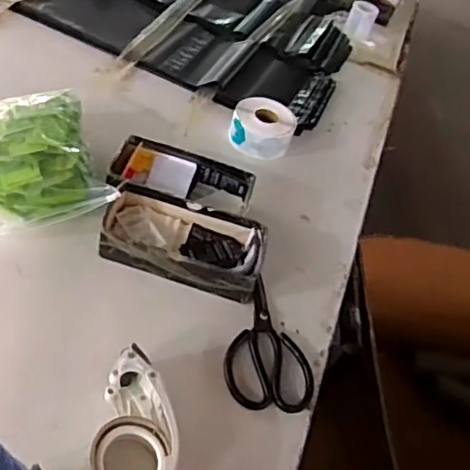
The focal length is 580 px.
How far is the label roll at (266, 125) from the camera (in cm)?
100.5
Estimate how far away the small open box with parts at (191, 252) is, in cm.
81.3
